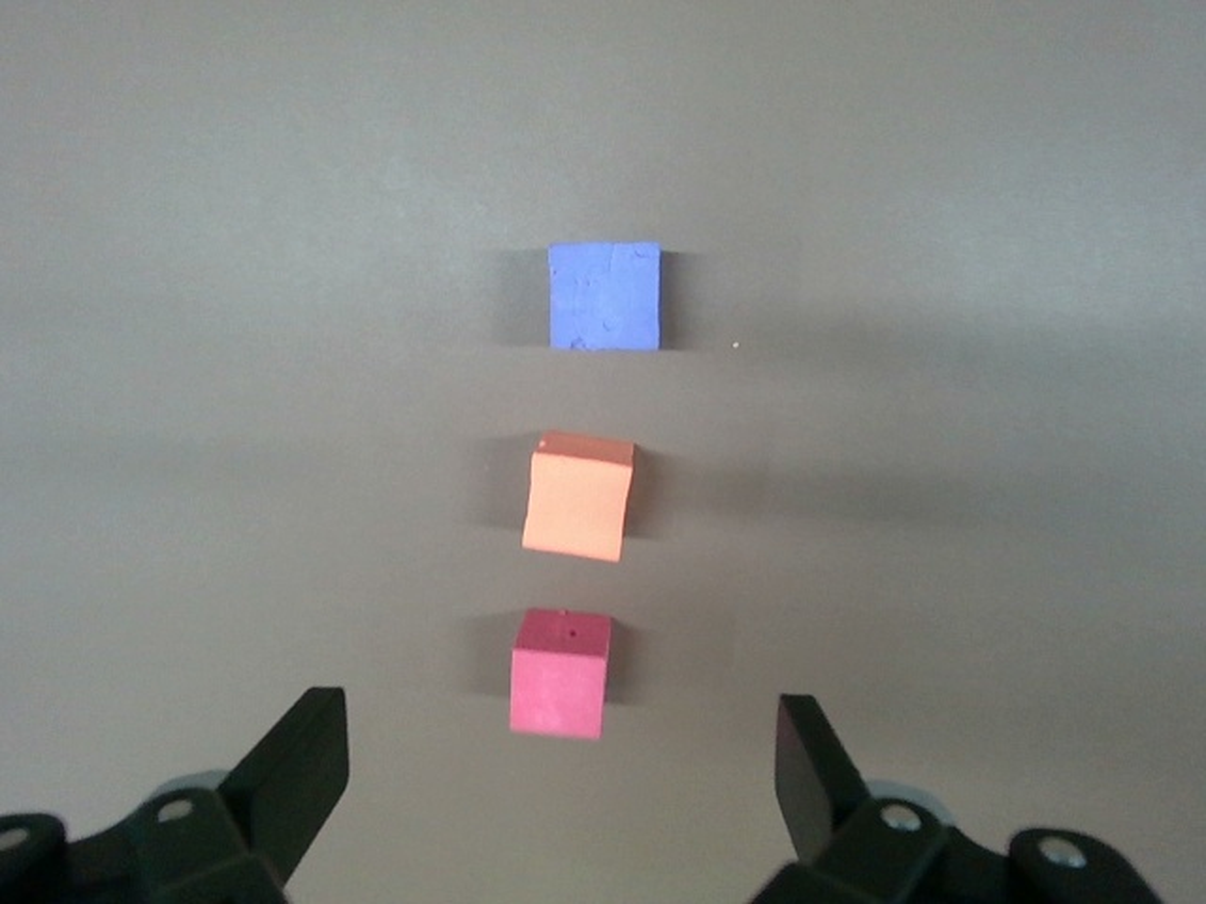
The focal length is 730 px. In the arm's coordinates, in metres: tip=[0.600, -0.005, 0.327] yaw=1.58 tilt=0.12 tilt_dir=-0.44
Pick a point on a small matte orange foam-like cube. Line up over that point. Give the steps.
Small matte orange foam-like cube: pixel (579, 471)
Spot straight below the gripper: (614, 477)
Error right in the picture: about -0.021 m
Error up in the picture: about 0.004 m
Picture right, in the arm's axes = (cos(yaw), sin(yaw)) = (cos(1.58), sin(1.58)) = (-0.009, 1.000)
Picture up, in the arm's axes = (-sin(yaw), cos(yaw)) = (-1.000, -0.009)
Move = error right * picture right + error up * picture up = -0.021 * (-0.009, 1.000) + 0.004 * (-1.000, -0.009) = (-0.004, -0.021) m
Goal = tip + move = (0.600, -0.005) + (-0.004, -0.021) = (0.596, -0.026) m
Length of the move = sqrt((-0.004)^2 + (-0.021)^2) = 0.021 m
Lined up before moving (within 0.02 m)? 0.021 >= 0.02, so no
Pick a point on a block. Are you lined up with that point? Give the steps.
Block: pixel (605, 283)
Spot straight below the gripper: (614, 477)
Error right in the picture: about -0.004 m
Error up in the picture: about 0.111 m
Picture right, in the arm's axes = (cos(yaw), sin(yaw)) = (cos(1.58), sin(1.58)) = (-0.009, 1.000)
Picture up, in the arm's axes = (-sin(yaw), cos(yaw)) = (-1.000, -0.009)
Move = error right * picture right + error up * picture up = -0.004 * (-0.009, 1.000) + 0.111 * (-1.000, -0.009) = (-0.111, -0.005) m
Goal = tip + move = (0.600, -0.005) + (-0.111, -0.005) = (0.489, -0.010) m
Length of the move = sqrt((-0.111)^2 + (-0.005)^2) = 0.111 m
Lined up (within 0.02 m)? 0.111 >= 0.02, so no
